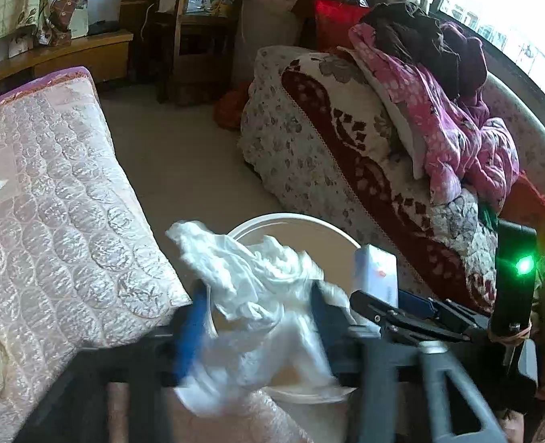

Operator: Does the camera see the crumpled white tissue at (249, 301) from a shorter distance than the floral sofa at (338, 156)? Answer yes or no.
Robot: yes
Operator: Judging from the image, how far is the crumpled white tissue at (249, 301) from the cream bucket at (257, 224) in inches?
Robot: ~9.1 in
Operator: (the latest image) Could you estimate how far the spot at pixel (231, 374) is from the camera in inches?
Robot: ~4.3 in
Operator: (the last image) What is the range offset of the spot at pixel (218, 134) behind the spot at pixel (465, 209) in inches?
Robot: ~24.0 in
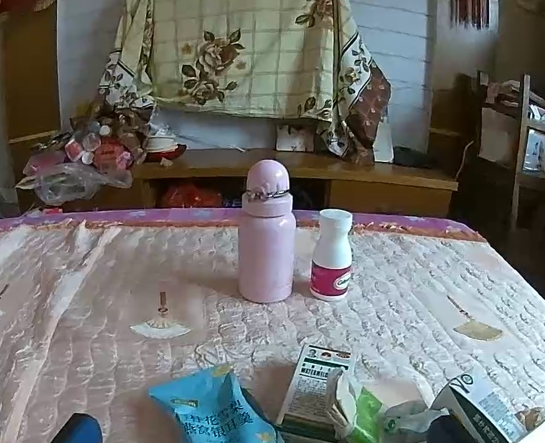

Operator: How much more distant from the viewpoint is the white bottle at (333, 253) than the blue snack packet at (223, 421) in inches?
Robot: ~7.8 in
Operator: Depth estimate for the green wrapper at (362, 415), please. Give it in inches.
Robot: ~9.4 in
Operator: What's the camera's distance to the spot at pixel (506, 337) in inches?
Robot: ~15.8 in
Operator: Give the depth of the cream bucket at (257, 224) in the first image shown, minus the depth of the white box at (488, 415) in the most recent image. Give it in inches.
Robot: 5.4 in
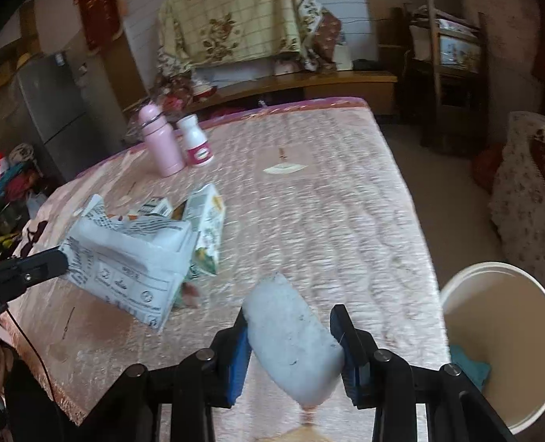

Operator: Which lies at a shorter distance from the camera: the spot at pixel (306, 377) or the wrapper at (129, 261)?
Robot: the spot at pixel (306, 377)
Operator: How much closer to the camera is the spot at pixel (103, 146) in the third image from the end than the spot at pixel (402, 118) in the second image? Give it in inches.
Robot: 57.9 in
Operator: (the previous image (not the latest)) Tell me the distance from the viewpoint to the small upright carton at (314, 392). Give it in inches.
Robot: ~11.1 in
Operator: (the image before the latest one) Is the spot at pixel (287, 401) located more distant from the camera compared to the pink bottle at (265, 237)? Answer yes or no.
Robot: no
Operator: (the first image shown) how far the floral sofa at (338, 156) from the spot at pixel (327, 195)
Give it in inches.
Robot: ~5.0 in
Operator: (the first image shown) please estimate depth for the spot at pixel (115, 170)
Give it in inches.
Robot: ~8.9 in
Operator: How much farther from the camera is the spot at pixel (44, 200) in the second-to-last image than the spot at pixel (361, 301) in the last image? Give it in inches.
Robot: 43.8 in
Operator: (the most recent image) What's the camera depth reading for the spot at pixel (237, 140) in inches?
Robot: ~21.6 in
